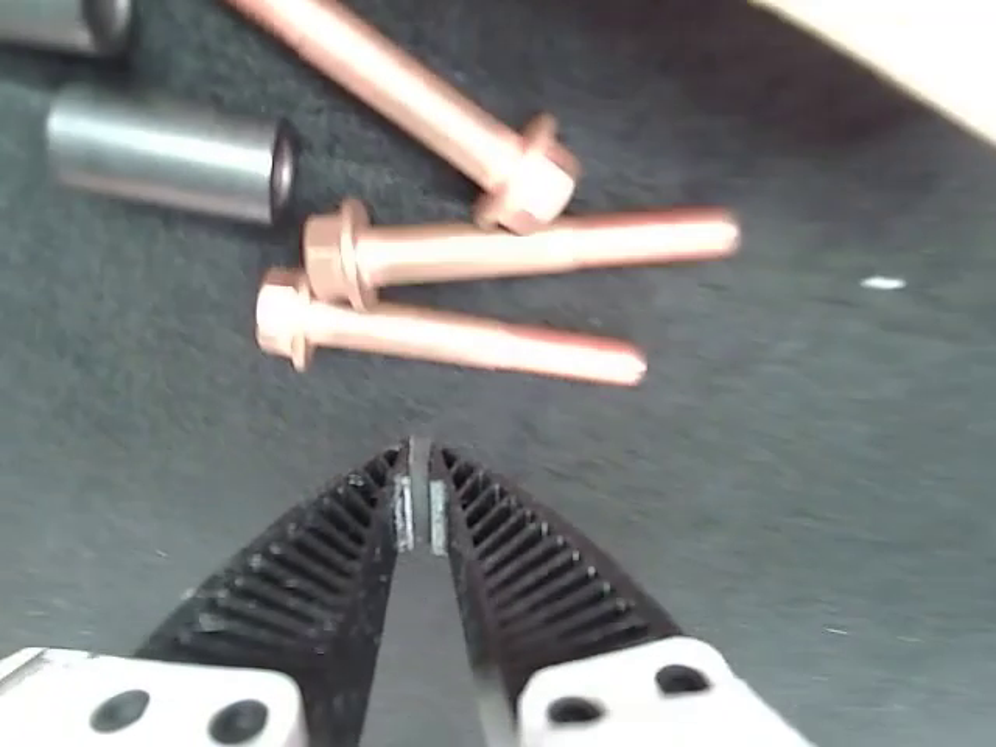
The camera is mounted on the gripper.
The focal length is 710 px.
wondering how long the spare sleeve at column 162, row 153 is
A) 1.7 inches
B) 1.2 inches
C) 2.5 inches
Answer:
A
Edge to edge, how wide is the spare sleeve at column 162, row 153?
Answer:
0.8 inches
